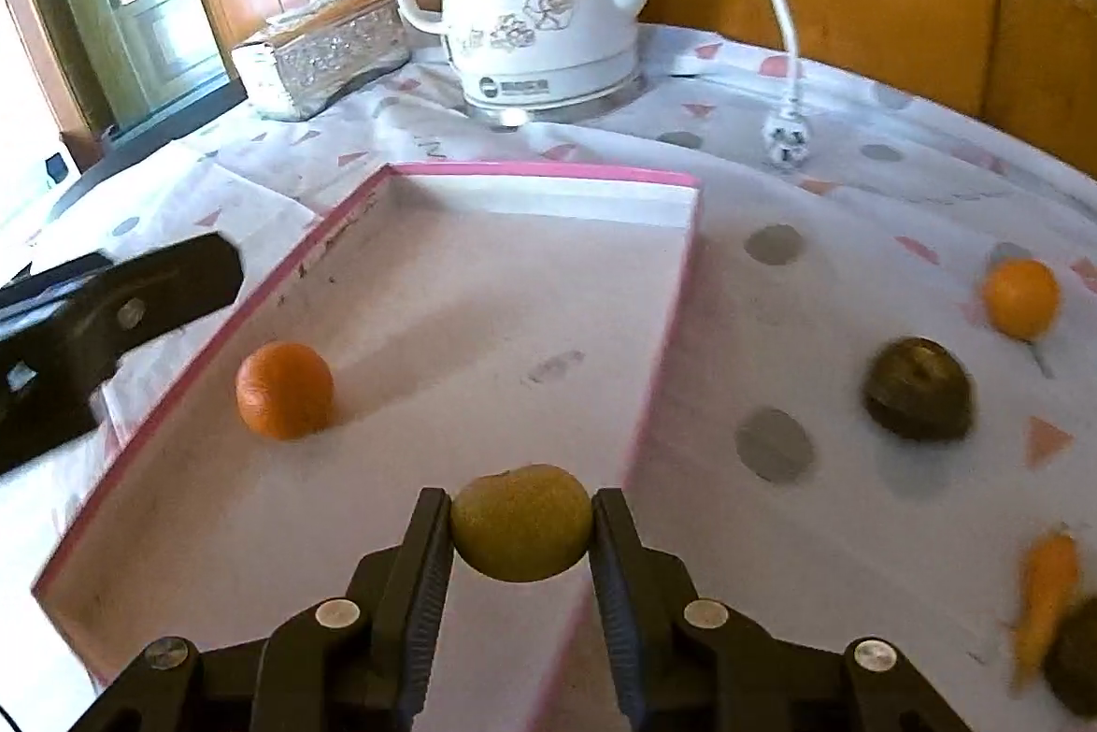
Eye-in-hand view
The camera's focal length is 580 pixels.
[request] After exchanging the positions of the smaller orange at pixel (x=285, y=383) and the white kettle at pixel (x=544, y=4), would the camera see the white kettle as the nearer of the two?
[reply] Yes
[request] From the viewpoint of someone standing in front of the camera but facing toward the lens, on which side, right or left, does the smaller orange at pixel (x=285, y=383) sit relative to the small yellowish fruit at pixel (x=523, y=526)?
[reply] Right
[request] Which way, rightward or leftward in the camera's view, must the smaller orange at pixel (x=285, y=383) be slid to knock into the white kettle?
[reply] Rightward
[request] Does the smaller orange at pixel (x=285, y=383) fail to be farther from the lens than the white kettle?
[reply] Yes
